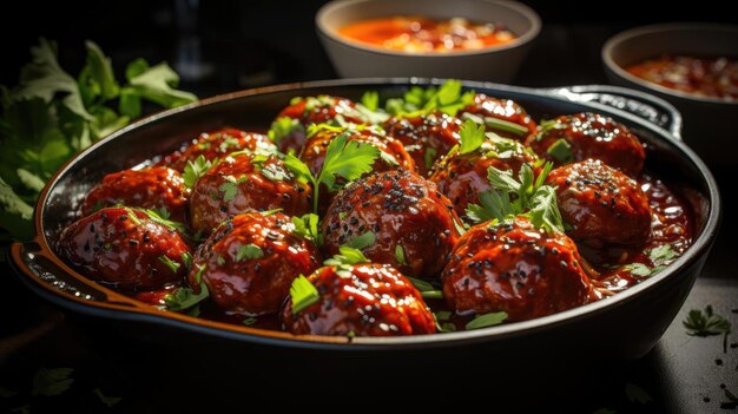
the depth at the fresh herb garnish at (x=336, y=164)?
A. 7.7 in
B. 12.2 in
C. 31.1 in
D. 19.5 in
D
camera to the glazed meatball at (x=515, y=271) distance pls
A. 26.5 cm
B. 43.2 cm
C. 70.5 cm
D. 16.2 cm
B
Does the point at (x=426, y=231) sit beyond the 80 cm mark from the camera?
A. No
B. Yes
A
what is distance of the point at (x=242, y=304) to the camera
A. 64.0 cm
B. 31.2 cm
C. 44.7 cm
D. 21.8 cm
C
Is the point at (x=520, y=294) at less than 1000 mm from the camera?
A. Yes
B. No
A
